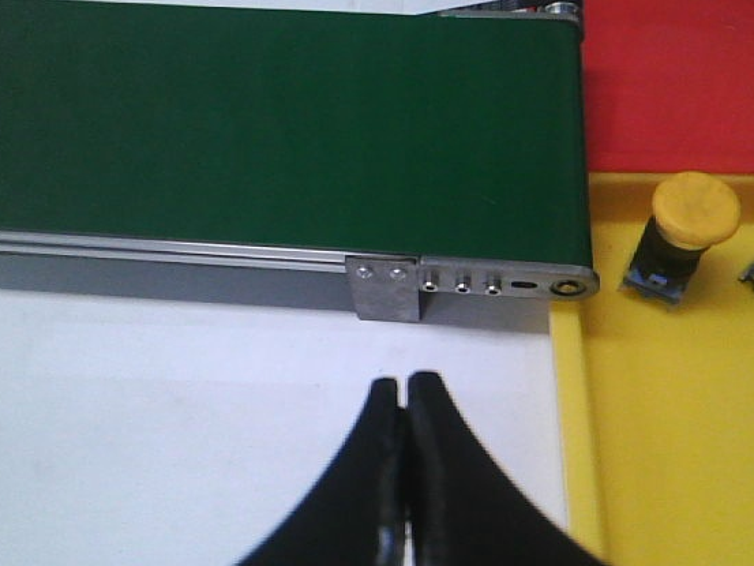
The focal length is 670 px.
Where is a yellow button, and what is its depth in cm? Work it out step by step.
Location: (697, 209)
Edges: (660, 227), (732, 191)
Apparent size = √((732 − 660)² + (227 − 191)²) = 80 px
True size ≈ 3.7 cm
Depth = focal length × true size ÷ apparent size = 670 × 3.7 ÷ 80 = 31.0 cm
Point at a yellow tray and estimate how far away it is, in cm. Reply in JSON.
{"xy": [700, 409], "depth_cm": 33.1}
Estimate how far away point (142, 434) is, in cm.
33.6
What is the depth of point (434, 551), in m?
0.068
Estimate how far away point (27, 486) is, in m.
0.326
